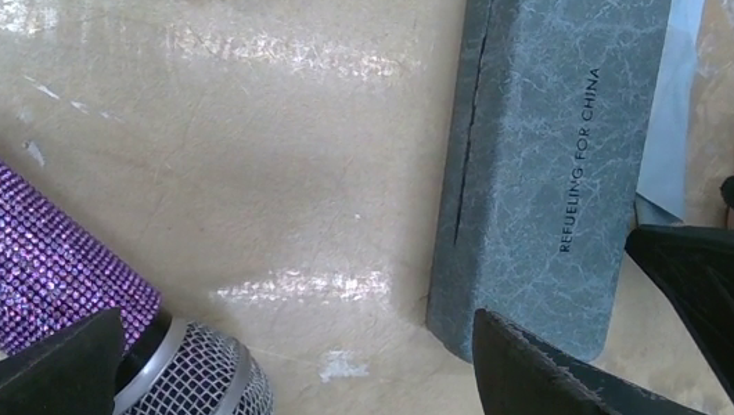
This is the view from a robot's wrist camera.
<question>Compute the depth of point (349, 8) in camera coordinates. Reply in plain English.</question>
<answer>It's about 0.214 meters away.</answer>
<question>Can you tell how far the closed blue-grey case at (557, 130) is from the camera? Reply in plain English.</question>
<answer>The camera is 0.213 meters from the closed blue-grey case at (557, 130).</answer>
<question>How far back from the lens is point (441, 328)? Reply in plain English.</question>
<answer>I'd say 0.231 meters.</answer>
